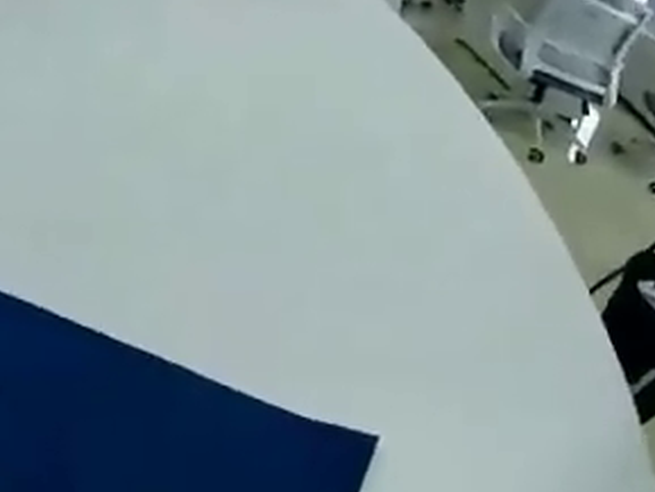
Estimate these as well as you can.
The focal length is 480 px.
Operator: Please tell me the depth of the spot at (429, 28) as seen from the camera. Give it in cm. A rough figure will do. Answer in a sentence.
Robot: The range from the camera to the spot at (429, 28) is 325 cm.
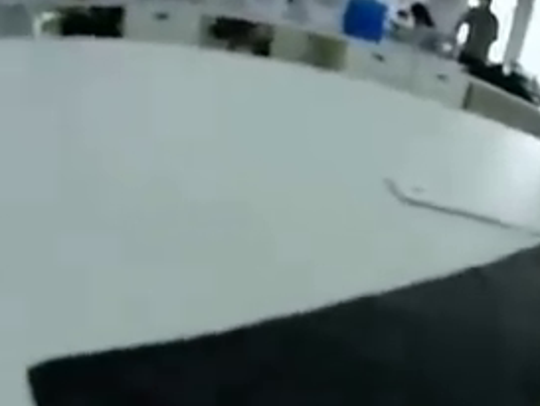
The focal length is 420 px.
Operator: Please tell me the depth of the spot at (355, 226) as seen from the camera. Give it in cm. A rough figure will do. Answer in a sentence.
Robot: The range from the camera to the spot at (355, 226) is 33 cm.
